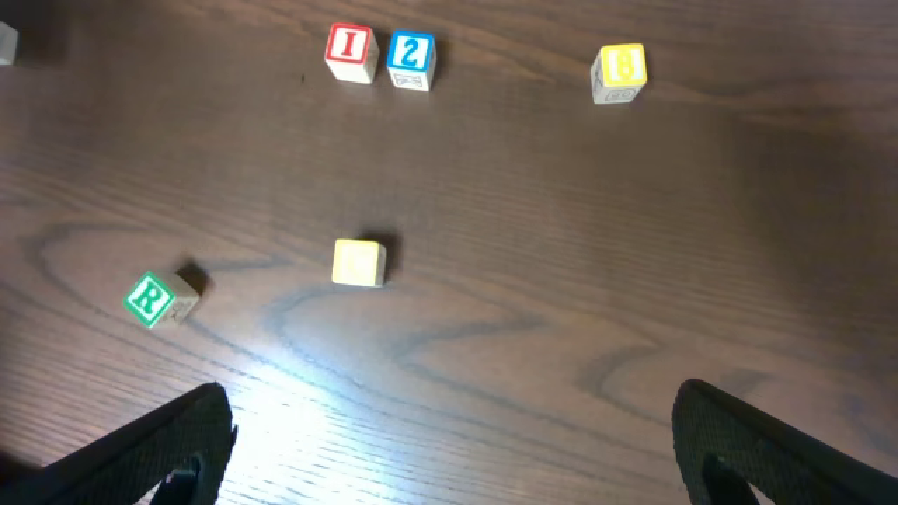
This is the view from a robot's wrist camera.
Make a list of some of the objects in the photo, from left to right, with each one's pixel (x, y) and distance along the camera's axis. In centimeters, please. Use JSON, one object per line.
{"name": "white block", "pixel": [351, 54], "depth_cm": 33.0}
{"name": "yellow block", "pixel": [355, 263], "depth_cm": 31.2}
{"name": "white block", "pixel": [411, 59], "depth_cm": 32.6}
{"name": "white block", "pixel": [618, 72], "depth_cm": 31.7}
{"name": "yellow block", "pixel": [622, 65], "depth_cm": 31.7}

